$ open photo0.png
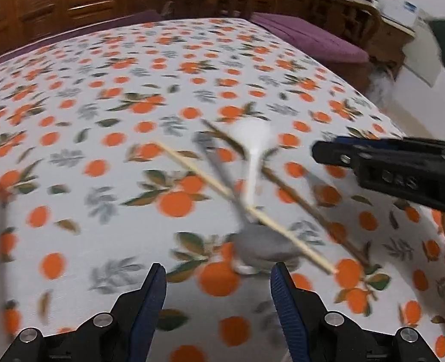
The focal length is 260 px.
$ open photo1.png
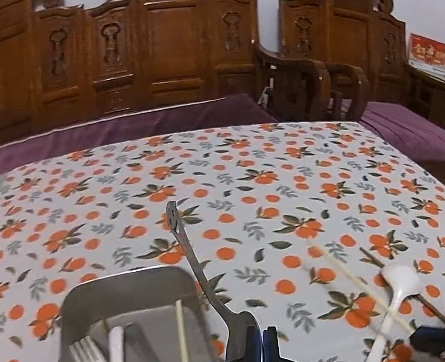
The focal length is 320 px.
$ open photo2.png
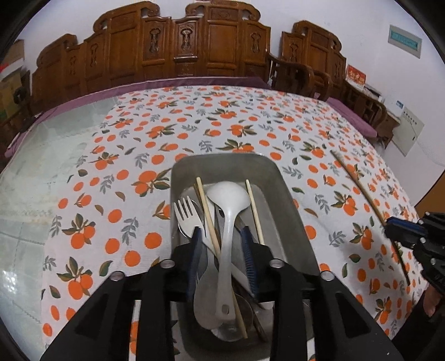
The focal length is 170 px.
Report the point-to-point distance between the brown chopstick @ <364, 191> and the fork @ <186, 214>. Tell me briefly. It comes to 34.8 centimetres.
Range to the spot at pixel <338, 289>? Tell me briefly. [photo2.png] Approximately 5.3 centimetres.
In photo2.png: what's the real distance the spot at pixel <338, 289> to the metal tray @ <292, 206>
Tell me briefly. Around 12.0 centimetres.
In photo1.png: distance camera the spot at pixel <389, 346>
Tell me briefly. 24.8 centimetres, roughly.
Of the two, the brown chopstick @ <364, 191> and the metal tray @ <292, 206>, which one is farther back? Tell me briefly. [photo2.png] That would be the brown chopstick.
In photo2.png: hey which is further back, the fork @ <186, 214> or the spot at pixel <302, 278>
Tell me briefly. I'd go with the fork @ <186, 214>.
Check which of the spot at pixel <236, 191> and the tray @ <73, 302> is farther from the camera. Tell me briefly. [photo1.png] The spot at pixel <236, 191>, I'd say.
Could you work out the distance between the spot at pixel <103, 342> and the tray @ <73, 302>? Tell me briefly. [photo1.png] Roughly 4.8 centimetres in a straight line.
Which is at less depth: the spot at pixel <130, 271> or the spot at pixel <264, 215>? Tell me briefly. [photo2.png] The spot at pixel <130, 271> sits closer.
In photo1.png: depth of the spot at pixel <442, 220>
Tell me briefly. Around 42.5 centimetres.
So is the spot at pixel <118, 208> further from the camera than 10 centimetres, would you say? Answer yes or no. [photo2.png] yes
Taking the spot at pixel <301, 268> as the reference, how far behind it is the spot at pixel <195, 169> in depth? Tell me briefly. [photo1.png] The spot at pixel <195, 169> is farther by 20.7 centimetres.
